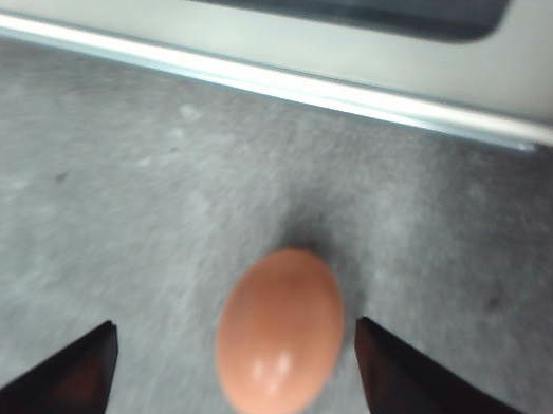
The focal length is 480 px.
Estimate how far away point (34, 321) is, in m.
0.216
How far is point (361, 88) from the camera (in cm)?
16.7
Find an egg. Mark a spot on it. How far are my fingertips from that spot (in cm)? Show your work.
Where the fingertips would meet: at (239, 334), depth: about 12.3 cm
Egg: at (282, 317), depth: about 15.6 cm
Forward = object depth - fingertip depth = 15.6 - 12.3 = 3.3 cm
Right of the fingertips: about 1.4 cm
Down from the fingertips: about 0.2 cm
Total distance = sqrt(forward^2 + right^2 + down^2) = sqrt(3.3^2 + 1.4^2 + 0.2^2) = 3.6 cm
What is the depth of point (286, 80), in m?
0.177
